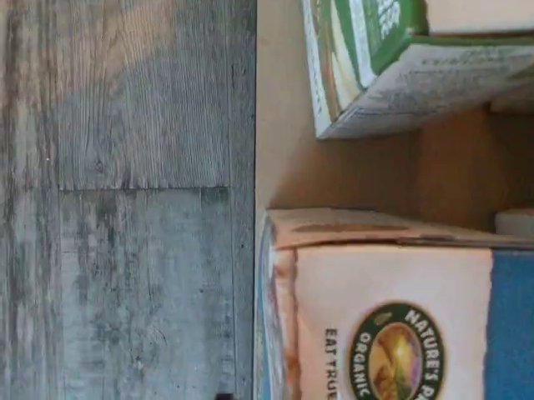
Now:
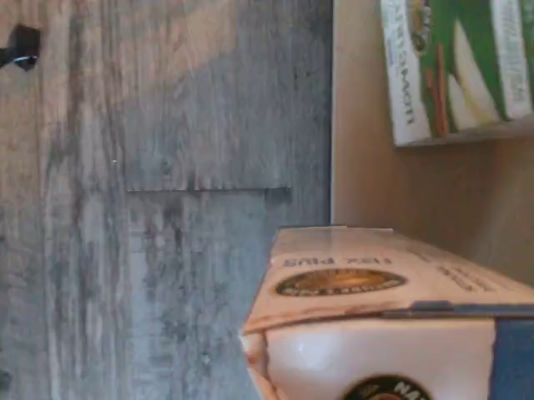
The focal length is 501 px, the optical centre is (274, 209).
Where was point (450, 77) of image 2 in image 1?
[332, 55]
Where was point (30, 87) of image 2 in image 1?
out of view
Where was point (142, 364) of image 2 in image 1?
[73, 369]
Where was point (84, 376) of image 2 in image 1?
[14, 381]
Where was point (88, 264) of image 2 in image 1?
[18, 265]
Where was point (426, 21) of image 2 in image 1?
[317, 1]
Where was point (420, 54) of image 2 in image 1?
[317, 37]
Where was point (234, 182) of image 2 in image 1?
[171, 181]
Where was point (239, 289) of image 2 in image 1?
[175, 291]
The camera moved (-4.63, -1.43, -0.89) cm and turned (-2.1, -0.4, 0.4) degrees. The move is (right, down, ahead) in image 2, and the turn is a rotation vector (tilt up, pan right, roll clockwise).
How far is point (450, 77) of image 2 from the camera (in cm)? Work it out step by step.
Same point in image 1: (332, 55)
Lens distortion: small
With the camera's turn undone = (332, 55) rotated by (2.1, 0.4, -0.4) degrees = (335, 34)
Parallax in x = 335 - 450 = -115 px
Pixels from centre = 335 - 274 = 61 px
Depth = (focal length * move right - pixels from centre * move ahead) / parallax = (501 * (-4.63) - 61 * (-0.89)) / (-115) = (-2319.63 - (-54.29)) / (-115) = -2265.34 / (-115) = 19.7 cm
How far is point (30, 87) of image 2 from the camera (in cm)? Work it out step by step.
Same point in image 1: out of view, so can't triangulate
Depth by eye: about 40.0 cm
